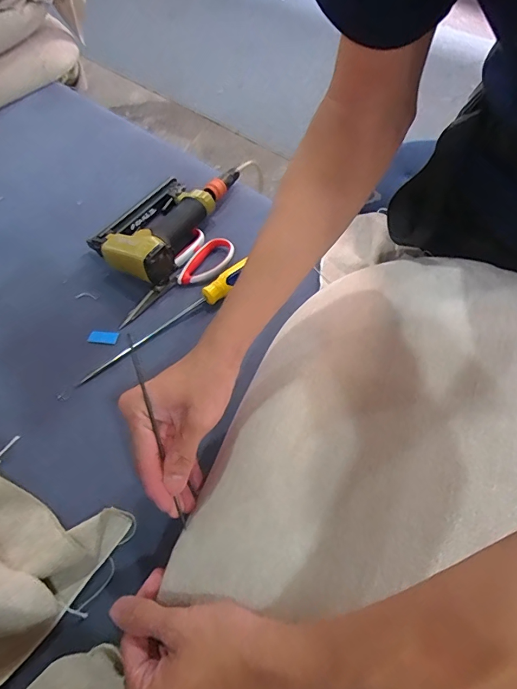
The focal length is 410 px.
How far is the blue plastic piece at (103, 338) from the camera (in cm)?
50.4
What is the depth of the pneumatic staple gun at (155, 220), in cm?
59.7
